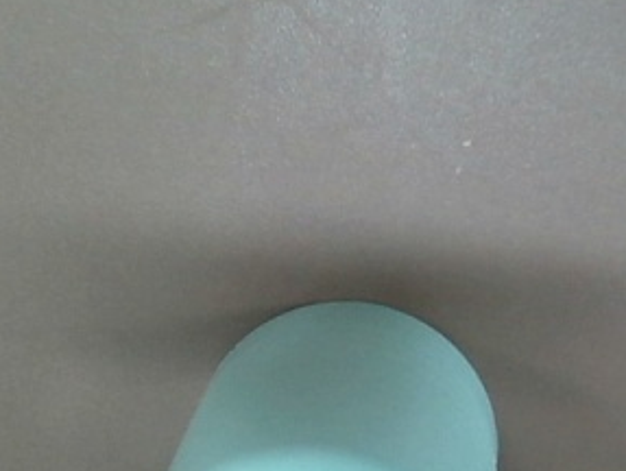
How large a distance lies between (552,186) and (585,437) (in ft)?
0.205

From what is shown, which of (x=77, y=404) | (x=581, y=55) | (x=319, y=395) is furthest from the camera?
(x=77, y=404)

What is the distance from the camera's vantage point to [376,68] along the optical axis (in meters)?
0.198

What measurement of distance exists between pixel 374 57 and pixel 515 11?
3.4 centimetres

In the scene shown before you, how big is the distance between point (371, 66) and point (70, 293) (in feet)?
0.297

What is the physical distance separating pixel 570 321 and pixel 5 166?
0.458ft

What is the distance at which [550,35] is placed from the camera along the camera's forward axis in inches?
7.57

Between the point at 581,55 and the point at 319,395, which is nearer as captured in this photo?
the point at 319,395

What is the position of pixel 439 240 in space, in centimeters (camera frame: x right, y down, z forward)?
(3.0, 0.1, 20.0)

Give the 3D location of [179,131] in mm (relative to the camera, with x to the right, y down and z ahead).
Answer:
(-30, -24, 205)

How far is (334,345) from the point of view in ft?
0.586

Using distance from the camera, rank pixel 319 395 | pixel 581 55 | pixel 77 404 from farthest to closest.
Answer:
pixel 77 404 → pixel 581 55 → pixel 319 395

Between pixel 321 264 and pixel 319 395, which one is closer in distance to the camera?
pixel 319 395

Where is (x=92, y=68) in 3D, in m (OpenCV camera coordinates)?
(-0.050, -0.038, 0.207)

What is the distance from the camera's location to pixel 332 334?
18.5 cm

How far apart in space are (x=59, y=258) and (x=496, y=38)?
4.56 inches

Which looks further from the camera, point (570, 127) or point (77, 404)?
point (77, 404)

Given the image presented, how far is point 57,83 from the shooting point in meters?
0.208

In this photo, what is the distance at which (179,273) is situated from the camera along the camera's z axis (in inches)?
8.21

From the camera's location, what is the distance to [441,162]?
19.8 cm

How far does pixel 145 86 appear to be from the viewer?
0.674ft

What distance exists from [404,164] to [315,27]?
3.7 centimetres

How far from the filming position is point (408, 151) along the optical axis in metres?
0.199
